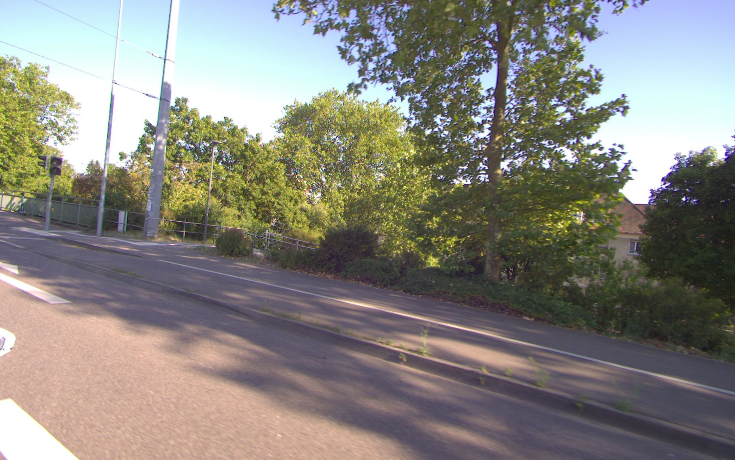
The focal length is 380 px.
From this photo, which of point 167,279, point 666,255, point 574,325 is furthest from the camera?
point 666,255

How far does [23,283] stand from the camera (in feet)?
21.7

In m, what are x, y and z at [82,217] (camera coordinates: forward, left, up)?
(18.08, 13.73, 1.03)

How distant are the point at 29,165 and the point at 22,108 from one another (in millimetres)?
8570

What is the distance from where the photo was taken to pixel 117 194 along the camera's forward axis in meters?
17.3

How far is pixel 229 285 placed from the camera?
26.1ft

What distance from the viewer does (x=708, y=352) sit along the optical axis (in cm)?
707

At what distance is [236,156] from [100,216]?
35.3ft

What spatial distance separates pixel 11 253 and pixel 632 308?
14.7m

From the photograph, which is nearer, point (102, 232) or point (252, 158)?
point (102, 232)

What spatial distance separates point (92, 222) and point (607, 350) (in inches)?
784

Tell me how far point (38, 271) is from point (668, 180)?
35.1m

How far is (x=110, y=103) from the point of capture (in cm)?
1632

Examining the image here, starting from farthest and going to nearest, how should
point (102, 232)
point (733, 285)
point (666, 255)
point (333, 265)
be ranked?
point (666, 255) → point (733, 285) → point (102, 232) → point (333, 265)

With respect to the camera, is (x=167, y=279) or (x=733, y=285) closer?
(x=167, y=279)

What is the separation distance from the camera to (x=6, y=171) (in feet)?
114

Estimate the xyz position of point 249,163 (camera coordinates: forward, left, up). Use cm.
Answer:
(2813, 895, 549)

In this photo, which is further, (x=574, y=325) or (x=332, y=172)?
(x=332, y=172)

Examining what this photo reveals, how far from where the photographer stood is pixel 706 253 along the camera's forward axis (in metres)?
23.2

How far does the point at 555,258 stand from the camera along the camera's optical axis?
749 cm

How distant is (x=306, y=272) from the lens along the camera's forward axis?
1109 cm

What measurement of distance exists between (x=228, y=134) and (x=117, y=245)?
52.3 feet

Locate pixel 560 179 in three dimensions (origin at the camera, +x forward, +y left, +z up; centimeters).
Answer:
(734, -371, 113)
